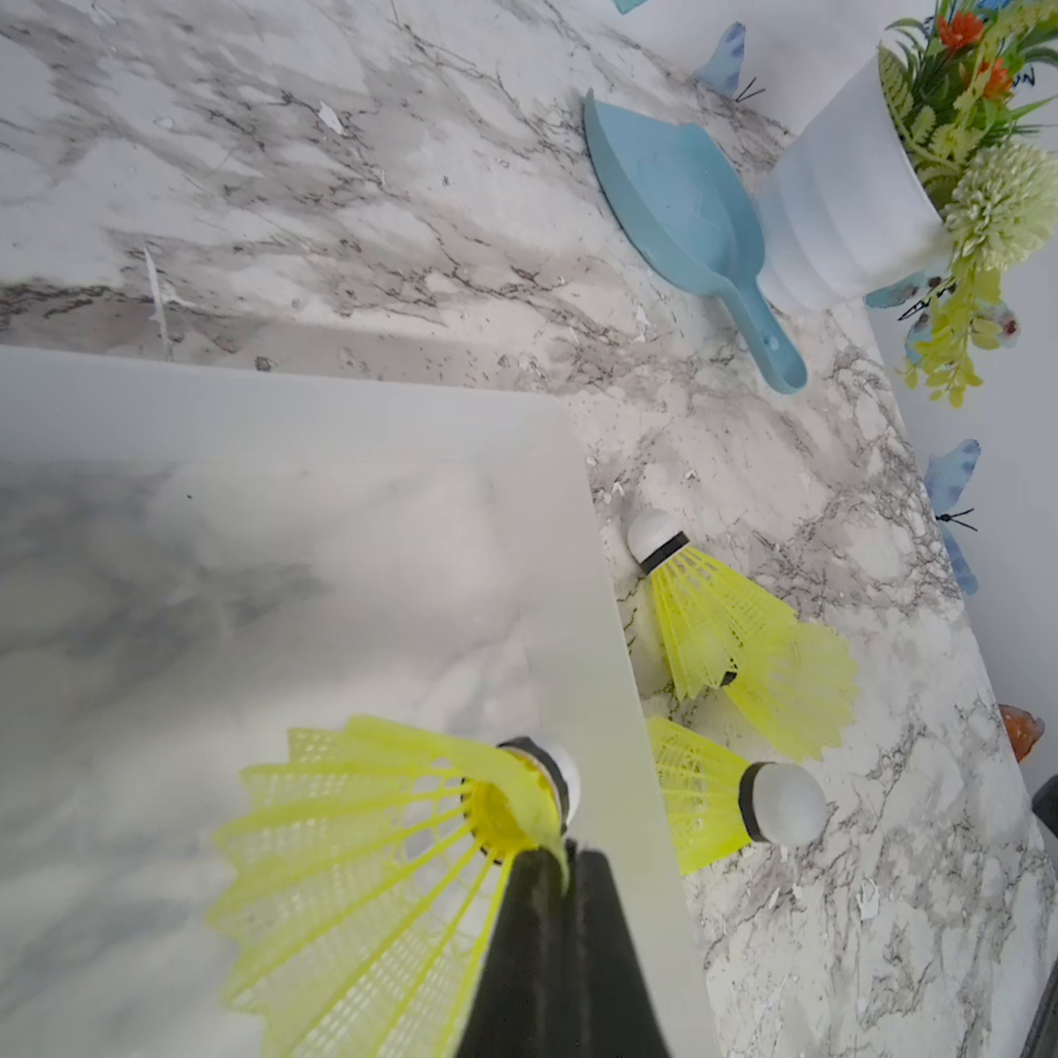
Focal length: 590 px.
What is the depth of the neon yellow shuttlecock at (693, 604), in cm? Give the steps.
True size ~ 7.6 cm
Edge pixels: (629, 528), (741, 660)
Apparent size = sqrt((741 - 629)**2 + (660 - 528)**2) = 173 px
Distance = focal length * true size / apparent size = 590 * 7.6 / 173 = 25.9 cm
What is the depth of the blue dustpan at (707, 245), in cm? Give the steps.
True size ~ 20.1 cm
Edge pixels: (620, 108), (798, 388)
Apparent size = sqrt((798 - 620)**2 + (388 - 108)**2) = 332 px
Distance = focal length * true size / apparent size = 590 * 20.1 / 332 = 35.7 cm
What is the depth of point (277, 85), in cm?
23.2
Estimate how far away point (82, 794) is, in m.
0.15
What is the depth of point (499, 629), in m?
0.24
